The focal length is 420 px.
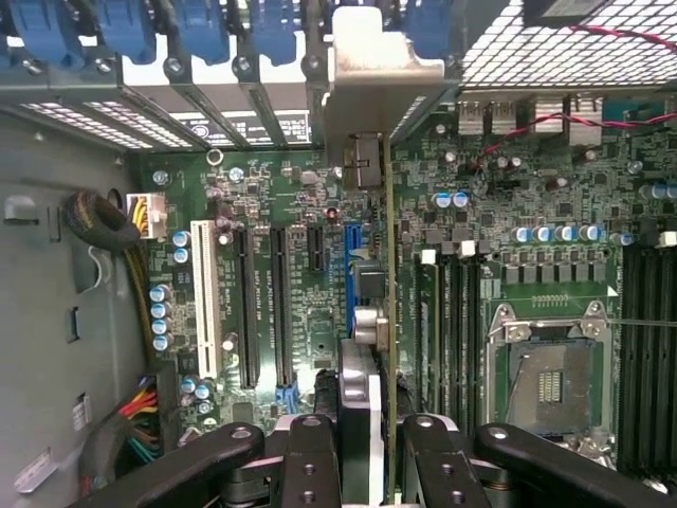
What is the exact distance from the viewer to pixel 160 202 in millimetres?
223

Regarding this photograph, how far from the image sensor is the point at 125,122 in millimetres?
163

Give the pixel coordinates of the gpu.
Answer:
(365,318)

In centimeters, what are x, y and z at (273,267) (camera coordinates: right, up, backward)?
(-3.6, -0.5, -23.4)

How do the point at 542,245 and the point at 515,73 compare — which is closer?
the point at 515,73

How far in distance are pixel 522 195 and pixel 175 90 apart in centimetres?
19.1

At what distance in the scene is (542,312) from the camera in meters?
0.244

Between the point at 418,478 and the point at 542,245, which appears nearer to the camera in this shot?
the point at 418,478

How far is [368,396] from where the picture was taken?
0.113 meters

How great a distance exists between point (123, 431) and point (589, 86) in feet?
0.893

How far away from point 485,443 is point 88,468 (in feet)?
0.542

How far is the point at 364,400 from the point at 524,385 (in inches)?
6.79

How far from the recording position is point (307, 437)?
97mm

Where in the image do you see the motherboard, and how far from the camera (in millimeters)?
(286, 192), 233 millimeters

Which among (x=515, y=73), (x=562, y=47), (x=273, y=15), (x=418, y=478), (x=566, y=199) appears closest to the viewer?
(x=418, y=478)

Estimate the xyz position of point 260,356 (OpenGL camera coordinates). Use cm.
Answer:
(-4.4, -5.6, -23.8)

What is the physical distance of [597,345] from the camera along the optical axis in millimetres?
245

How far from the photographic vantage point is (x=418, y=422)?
10.6cm

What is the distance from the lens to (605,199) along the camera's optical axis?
0.788 ft
